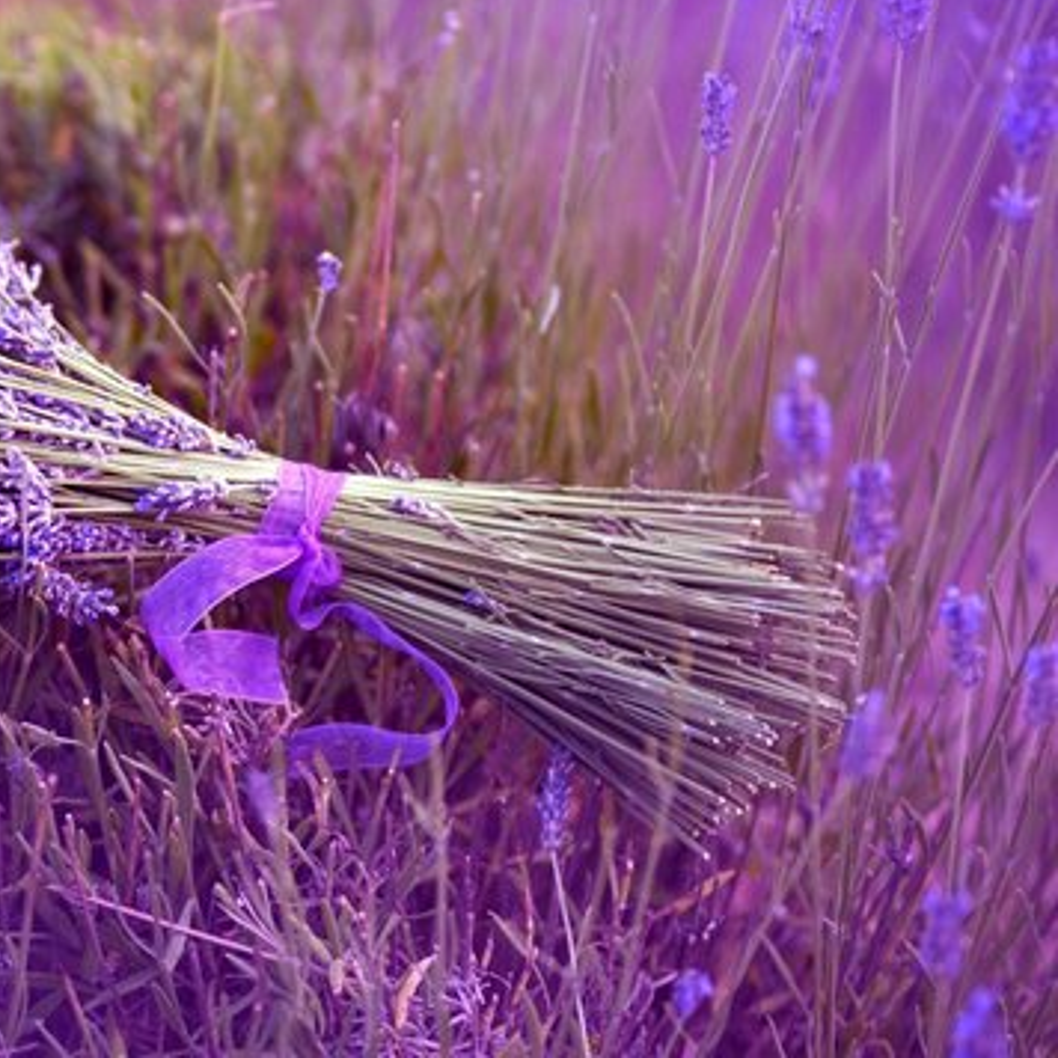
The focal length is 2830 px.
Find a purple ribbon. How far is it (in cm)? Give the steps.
Position in the image: (307, 607)
Edge pixels: (212, 542), (396, 762)
Size in the image = √((396 − 212)² + (762 − 542)²) = 287 px
Physical size ≈ 8.0 cm
Depth = focal length × physical size ÷ size in the image = 2830 × 8.0 ÷ 287 = 78.9 cm
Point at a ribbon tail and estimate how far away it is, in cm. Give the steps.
Position in the image: (358, 732)
Edge pixels: (367, 610), (372, 768)
Size in the image = √((372 − 367)² + (768 − 610)²) = 158 px
Physical size ≈ 4.4 cm
Depth = focal length × physical size ÷ size in the image = 2830 × 4.4 ÷ 158 = 78.8 cm
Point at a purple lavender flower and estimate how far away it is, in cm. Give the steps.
Position in the image: (803, 435)
Edge pixels: (800, 358), (809, 512)
Size in the image = √((809 − 800)² + (512 − 358)²) = 154 px
Physical size ≈ 3.6 cm
Depth = focal length × physical size ÷ size in the image = 2830 × 3.6 ÷ 154 = 66.2 cm
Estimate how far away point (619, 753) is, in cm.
77.6
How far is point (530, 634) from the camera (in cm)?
78.7
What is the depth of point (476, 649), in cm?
79.0
